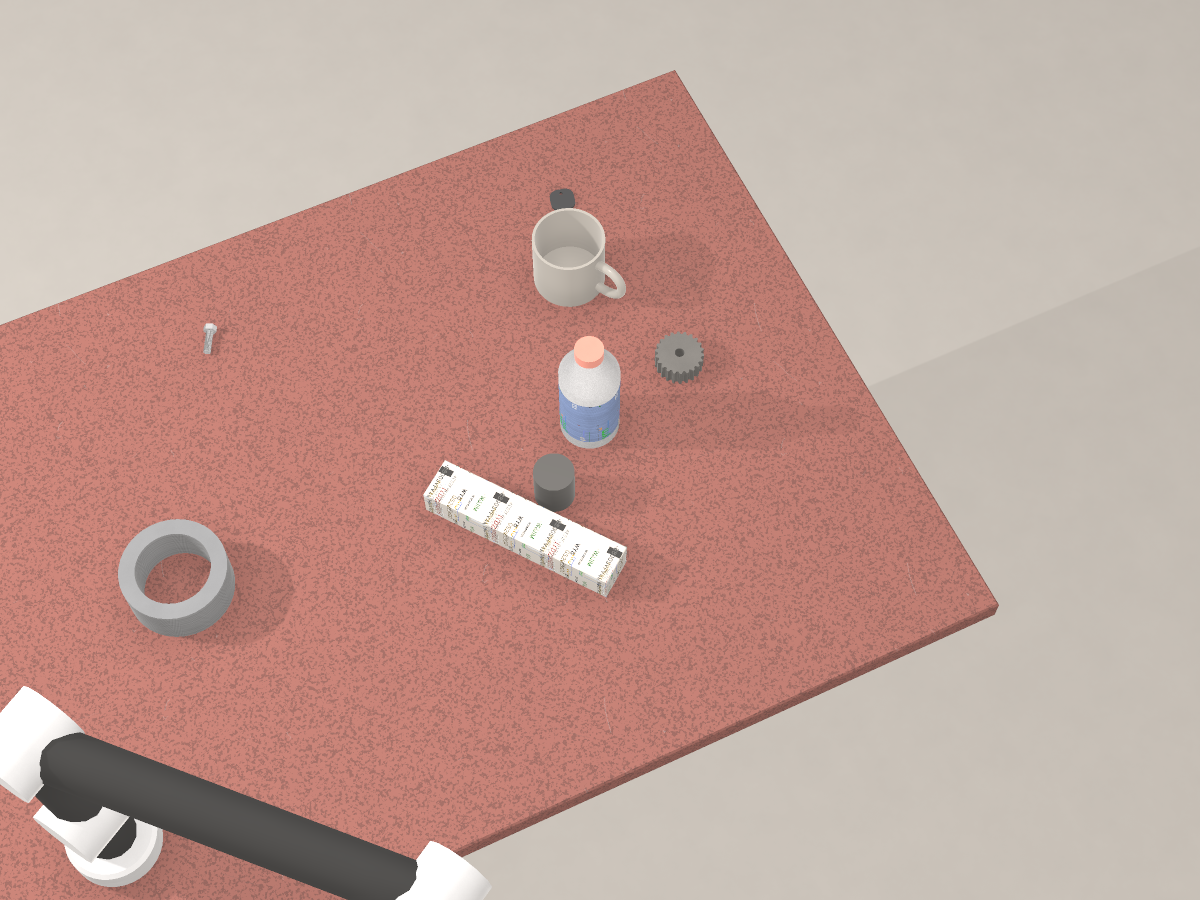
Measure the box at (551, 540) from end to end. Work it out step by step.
Actual size: about 21.7 cm
Opposite edges: (431, 482), (619, 573)
Size in the image = sqrt((619 - 431)^2 + (573 - 482)^2) = 209 px
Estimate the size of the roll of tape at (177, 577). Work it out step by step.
Actual size: about 11.8 cm
Opposite edges: (148, 527), (206, 627)
Size in the image = sqrt((206 - 148)^2 + (627 - 527)^2) = 116 px
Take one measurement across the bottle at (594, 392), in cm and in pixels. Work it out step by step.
Actual size: about 6.1 cm
Opposite edges: (559, 392), (619, 392)
Size in the image = 619 - 559 = 60 px
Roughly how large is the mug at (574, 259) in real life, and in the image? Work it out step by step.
Actual size: about 10.5 cm
Opposite edges: (565, 208), (583, 303)
Size in the image = sqrt((583 - 565)^2 + (303 - 208)^2) = 97 px
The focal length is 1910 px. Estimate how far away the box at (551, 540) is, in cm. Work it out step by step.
Depth = focal length * actual size / size in the image = 1910 * 21.7 / 209 = 198.3 cm
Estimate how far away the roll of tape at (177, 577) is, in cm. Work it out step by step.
Depth = focal length * actual size / size in the image = 1910 * 11.8 / 116 = 194.3 cm
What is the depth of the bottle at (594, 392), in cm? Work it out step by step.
Depth = focal length * actual size / size in the image = 1910 * 6.1 / 60 = 194.2 cm
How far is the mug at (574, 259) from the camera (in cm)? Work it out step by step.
Depth = focal length * actual size / size in the image = 1910 * 10.5 / 97 = 206.8 cm
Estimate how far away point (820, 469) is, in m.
2.007
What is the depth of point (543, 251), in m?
2.111
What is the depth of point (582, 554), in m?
1.922
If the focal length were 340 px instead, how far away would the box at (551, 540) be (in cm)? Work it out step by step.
Depth = focal length * actual size / size in the image = 340 * 21.7 / 209 = 35.3 cm
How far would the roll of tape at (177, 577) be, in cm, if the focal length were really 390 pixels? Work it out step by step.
Depth = focal length * actual size / size in the image = 390 * 11.8 / 116 = 39.7 cm
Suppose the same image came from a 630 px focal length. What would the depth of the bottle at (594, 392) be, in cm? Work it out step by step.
Depth = focal length * actual size / size in the image = 630 * 6.1 / 60 = 64.0 cm
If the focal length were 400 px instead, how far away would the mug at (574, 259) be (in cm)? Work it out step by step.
Depth = focal length * actual size / size in the image = 400 * 10.5 / 97 = 43.3 cm
